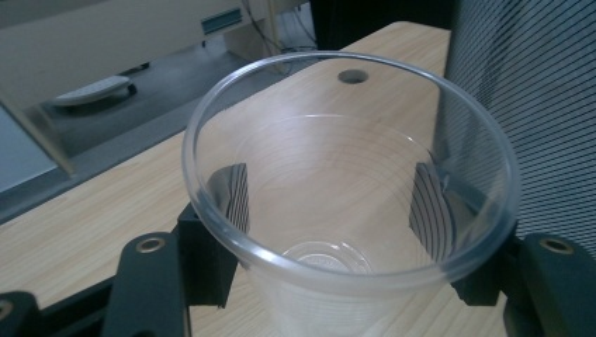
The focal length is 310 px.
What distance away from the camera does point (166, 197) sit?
0.34 meters

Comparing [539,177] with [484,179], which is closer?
[484,179]

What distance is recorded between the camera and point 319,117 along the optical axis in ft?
0.53

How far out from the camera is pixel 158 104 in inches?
66.03

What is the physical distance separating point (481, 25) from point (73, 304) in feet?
0.70

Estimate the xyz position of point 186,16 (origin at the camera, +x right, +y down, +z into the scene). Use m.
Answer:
(-0.489, -0.668, 1.325)

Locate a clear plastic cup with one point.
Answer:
(352, 204)

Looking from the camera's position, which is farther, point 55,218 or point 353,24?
point 353,24

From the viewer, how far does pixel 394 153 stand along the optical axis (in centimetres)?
16.0

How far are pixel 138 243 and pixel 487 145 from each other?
0.10 m

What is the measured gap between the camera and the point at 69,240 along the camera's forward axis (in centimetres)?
30.8

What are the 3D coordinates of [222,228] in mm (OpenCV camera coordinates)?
(-16, 13, 64)

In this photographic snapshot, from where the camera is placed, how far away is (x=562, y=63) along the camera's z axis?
0.455 feet

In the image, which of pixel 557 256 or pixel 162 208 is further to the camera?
pixel 162 208

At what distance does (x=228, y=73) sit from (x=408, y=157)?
73.51 inches

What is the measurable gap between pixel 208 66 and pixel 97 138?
31.36 inches

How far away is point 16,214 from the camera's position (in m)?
1.15

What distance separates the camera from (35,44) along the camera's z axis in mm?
1062
